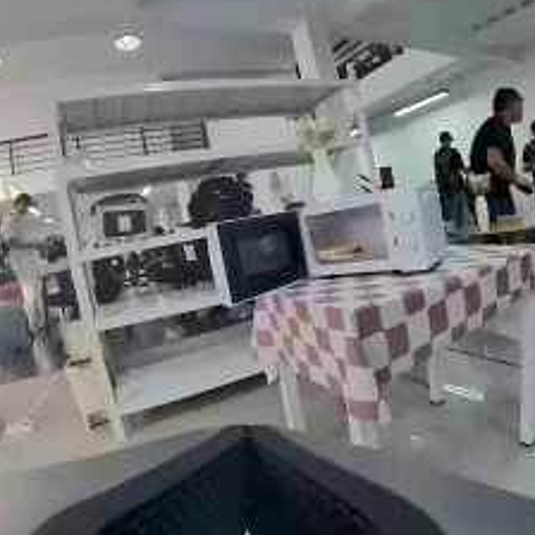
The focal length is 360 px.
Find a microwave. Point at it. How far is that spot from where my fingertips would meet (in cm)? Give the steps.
Where the fingertips would meet: pixel (231, 425), depth ≈ 10.7 cm
Microwave: pixel (261, 251), depth ≈ 111.2 cm
Ahead = object depth - fingertip depth = 111.2 - 10.7 = 100.5 cm
Right of the fingertips ≈ 3.0 cm
Down from the fingertips ≈ -6.3 cm
Straight-line distance = √(ahead² + right² + down²) = √(100.5² + 3.0² + (-6.3)²) = 100.7 cm
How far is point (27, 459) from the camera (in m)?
1.63
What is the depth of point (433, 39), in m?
3.52
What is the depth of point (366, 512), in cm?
6.3
